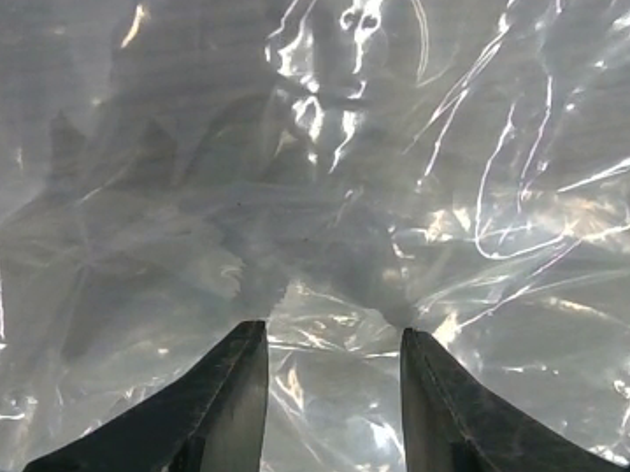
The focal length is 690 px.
Q1. At what distance from the camera does point (355,437) appear, in millimetres? No need to be exact. Answer in a sentence.
A1. I'd estimate 185 mm.

Q2. From where this photo was taken, how far away is point (583,141), in millimetres? No need to be exact. Tell me briefly.
A2. Somewhere near 153 mm.

Q3. How far away from the viewer does point (406,132) sit, in millimetres? No need to be exact. Tell me briefly.
A3. Looks like 146 mm.

